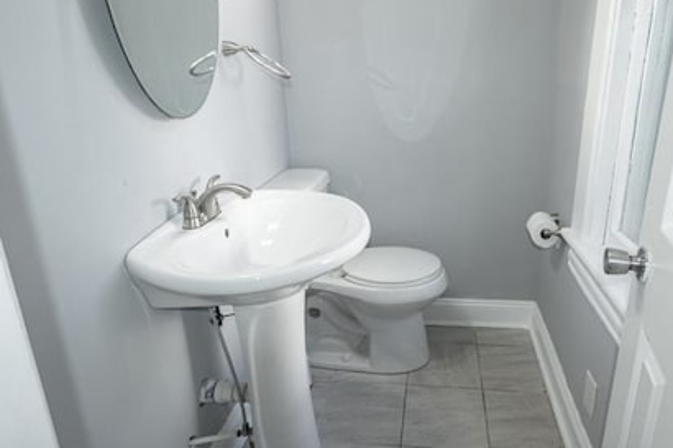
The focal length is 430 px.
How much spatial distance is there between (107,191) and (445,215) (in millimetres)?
1439

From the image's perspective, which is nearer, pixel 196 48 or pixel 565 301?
pixel 196 48

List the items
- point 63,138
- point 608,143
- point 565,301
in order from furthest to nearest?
point 565,301 > point 608,143 > point 63,138

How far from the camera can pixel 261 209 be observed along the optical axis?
1.32m

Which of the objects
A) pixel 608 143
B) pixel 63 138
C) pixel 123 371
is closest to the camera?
pixel 63 138

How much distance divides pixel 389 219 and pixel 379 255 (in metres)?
0.23

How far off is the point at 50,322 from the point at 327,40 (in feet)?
4.75

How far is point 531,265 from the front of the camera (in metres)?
2.00

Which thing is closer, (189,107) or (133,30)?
(133,30)

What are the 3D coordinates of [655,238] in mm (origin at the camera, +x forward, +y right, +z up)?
(628, 506, -23)

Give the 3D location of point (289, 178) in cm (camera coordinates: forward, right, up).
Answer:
(186, -18, 20)

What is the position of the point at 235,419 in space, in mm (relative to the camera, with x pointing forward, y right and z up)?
(1581, -325, -652)

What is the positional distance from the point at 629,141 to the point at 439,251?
40.3 inches

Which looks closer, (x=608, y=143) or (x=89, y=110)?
(x=89, y=110)

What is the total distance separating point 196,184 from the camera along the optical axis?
1.28m

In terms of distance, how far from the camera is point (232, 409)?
5.12ft

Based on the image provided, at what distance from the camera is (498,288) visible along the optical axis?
208 cm

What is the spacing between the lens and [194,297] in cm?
95

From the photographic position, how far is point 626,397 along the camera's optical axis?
75cm

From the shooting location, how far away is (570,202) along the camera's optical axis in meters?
1.53

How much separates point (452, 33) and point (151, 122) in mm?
1244

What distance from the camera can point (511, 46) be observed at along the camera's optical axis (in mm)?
1687

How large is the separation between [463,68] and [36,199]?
1546 mm
